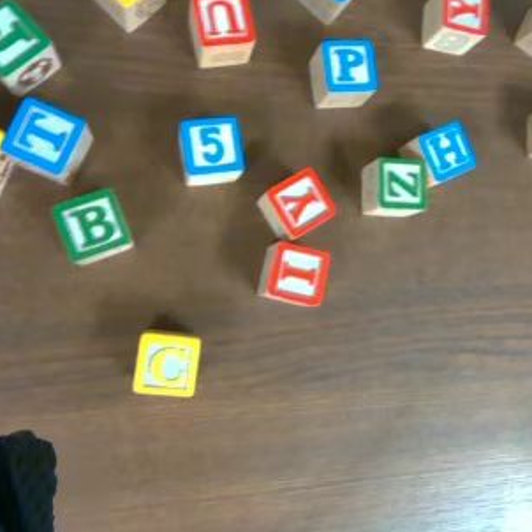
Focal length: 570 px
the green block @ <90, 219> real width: 3 cm.
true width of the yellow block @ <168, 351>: 3 cm.
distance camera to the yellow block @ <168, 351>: 29 cm.
